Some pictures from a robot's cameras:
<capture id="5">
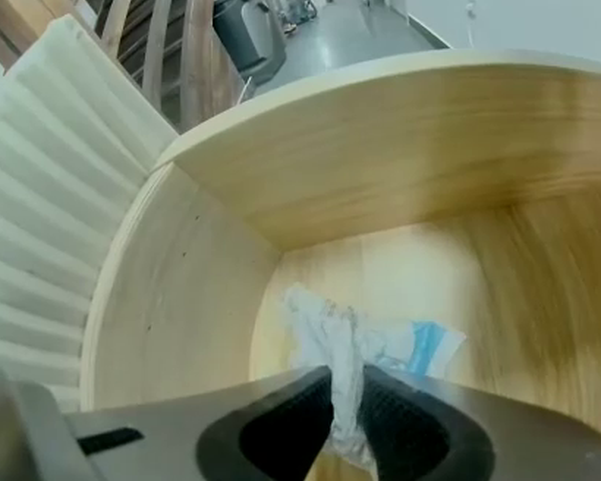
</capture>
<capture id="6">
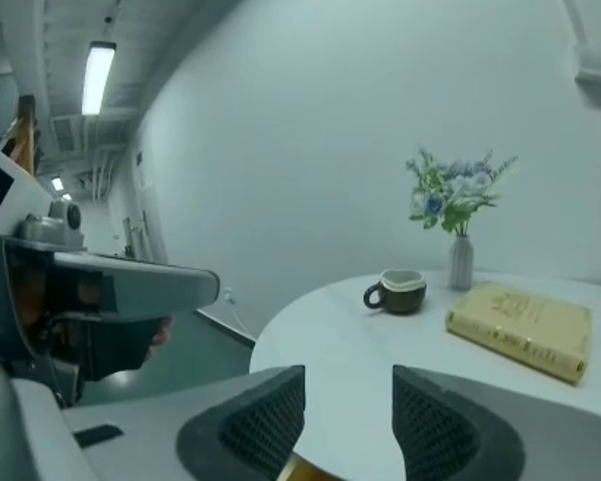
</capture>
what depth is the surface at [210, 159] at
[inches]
53.8 inches
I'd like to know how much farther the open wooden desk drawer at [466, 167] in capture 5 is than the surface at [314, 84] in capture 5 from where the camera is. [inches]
0.8 inches
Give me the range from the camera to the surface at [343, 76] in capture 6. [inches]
27.0 inches
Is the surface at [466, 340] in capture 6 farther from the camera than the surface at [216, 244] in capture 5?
yep
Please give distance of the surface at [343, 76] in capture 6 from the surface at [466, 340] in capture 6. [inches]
33.8 inches
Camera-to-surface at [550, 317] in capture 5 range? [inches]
2.9 inches
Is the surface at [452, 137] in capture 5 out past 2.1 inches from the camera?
yep
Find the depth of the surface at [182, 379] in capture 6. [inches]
52.7 inches
